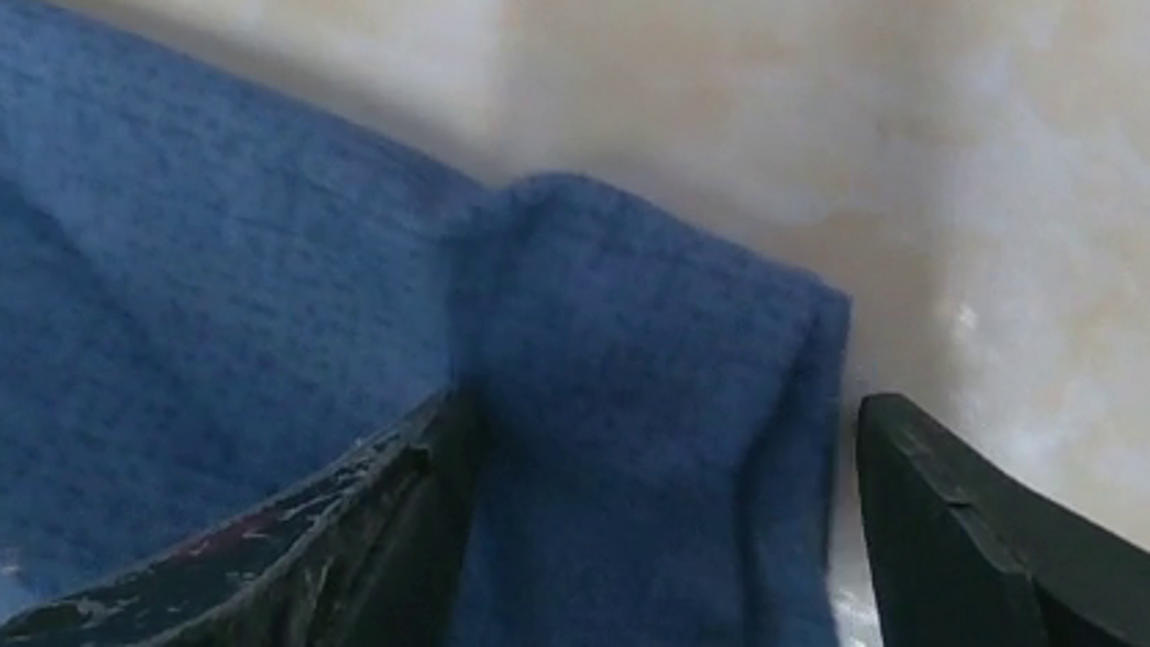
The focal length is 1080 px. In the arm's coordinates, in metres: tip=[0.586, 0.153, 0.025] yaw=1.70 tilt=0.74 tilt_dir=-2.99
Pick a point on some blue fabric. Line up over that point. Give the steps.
Blue fabric: pixel (125, 284)
Where the gripper would land: (664, 408)
Error right in the image: about -0.071 m
Error up in the image: about 0.017 m
Image right, in the arm's axes = (cos(yaw), sin(yaw)) = (cos(1.70), sin(1.70)) = (-0.129, 0.992)
Image up, in the arm's axes = (-sin(yaw), cos(yaw)) = (-0.992, -0.129)
Move = error right * image right + error up * image up = -0.071 * (-0.129, 0.992) + 0.017 * (-0.992, -0.129) = (-0.008, -0.073) m
Goal = tip + move = (0.586, 0.153) + (-0.008, -0.073) = (0.578, 0.080) m
Length of the move = sqrt((-0.008)^2 + (-0.073)^2) = 0.073 m
Lined up already (within 0.02 m)? 0.073 >= 0.02, so no
